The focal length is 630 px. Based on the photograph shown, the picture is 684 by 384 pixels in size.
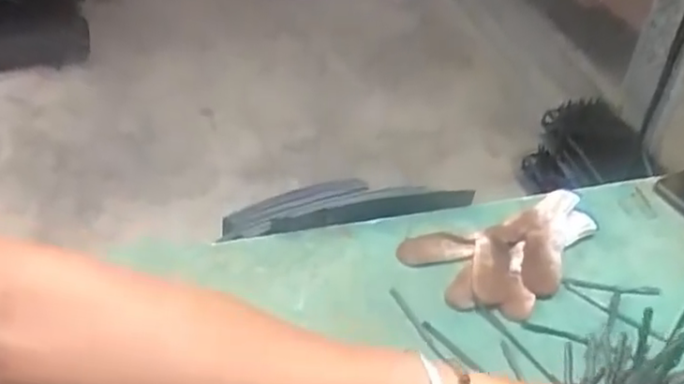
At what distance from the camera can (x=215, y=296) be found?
0.303 meters

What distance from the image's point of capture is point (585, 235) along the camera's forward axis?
0.577 meters

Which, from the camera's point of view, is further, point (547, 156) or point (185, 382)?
point (547, 156)

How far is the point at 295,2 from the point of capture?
8.608 feet

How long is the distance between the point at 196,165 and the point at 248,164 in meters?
0.143

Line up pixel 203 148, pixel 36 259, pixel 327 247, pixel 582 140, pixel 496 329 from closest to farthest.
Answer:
pixel 36 259
pixel 496 329
pixel 327 247
pixel 582 140
pixel 203 148

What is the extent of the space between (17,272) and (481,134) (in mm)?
1586

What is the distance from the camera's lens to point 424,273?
0.555m

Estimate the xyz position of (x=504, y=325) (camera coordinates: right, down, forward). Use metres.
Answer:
(0.132, 0.108, 0.514)

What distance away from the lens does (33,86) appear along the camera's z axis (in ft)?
5.986

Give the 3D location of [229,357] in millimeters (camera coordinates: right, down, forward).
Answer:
(-50, 74, 282)

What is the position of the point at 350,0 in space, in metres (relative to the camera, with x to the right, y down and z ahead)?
(0.034, -0.741, 2.450)

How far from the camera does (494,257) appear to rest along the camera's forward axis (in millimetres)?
549

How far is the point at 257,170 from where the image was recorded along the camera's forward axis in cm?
171.1

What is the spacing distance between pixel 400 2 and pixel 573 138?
1.248 metres

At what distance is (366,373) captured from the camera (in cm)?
31.7

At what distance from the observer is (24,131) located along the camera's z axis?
178.7 cm

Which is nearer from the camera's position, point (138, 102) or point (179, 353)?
point (179, 353)

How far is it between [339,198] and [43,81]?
1.537 m

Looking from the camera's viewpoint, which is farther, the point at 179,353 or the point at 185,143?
the point at 185,143

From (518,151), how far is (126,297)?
5.149 ft

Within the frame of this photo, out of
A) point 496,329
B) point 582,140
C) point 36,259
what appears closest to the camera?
point 36,259

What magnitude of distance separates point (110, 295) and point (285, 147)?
148.1cm
